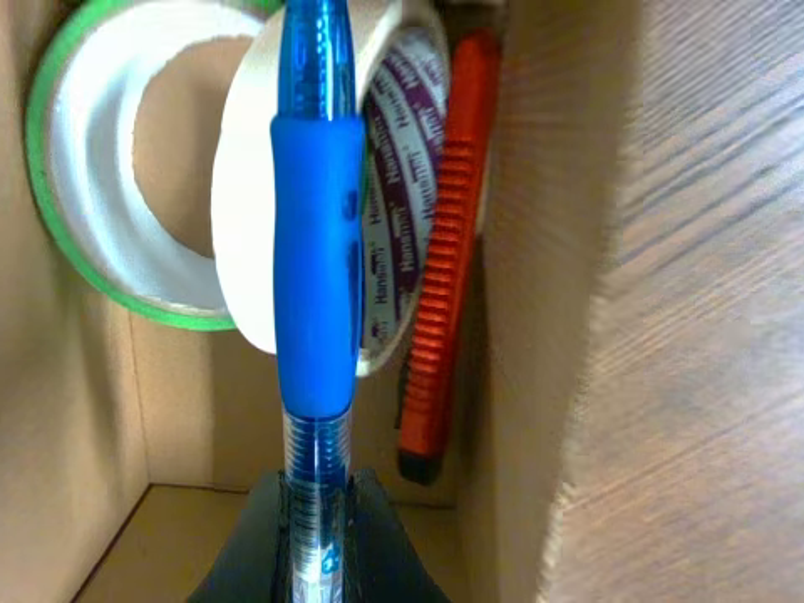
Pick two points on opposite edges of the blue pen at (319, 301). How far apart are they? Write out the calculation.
True size ≈ 1.1 cm
Endpoints: (275, 301), (360, 301)
Size in the image = 360 - 275 = 85 px
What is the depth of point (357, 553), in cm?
6.7
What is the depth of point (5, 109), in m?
0.14
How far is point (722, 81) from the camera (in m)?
0.16
